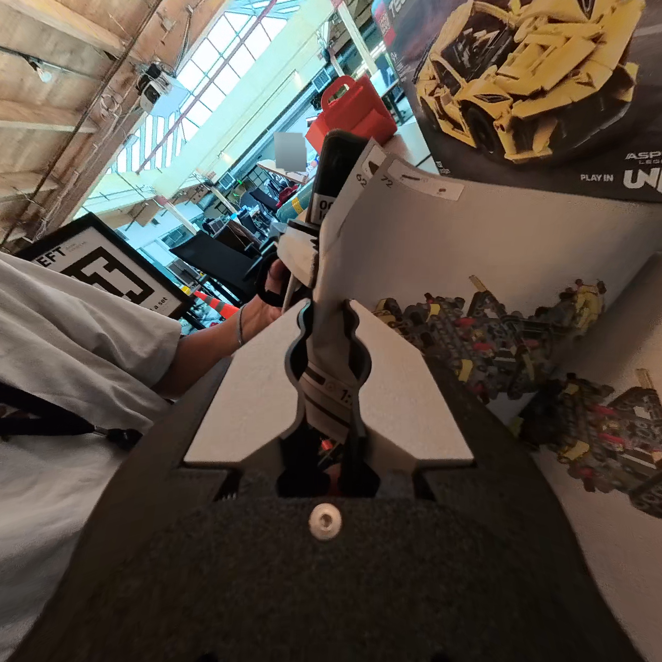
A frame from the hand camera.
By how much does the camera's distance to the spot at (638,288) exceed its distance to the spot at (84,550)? 12.4 cm
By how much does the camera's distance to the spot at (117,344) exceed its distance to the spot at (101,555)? 33.0 cm
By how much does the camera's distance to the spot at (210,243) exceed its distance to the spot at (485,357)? 147.9 cm
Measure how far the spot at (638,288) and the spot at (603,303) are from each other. 3.5 cm
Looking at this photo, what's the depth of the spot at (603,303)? 16.3 cm
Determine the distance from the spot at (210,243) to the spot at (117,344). 141.9 cm
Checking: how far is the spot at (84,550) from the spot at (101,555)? 0.4 cm
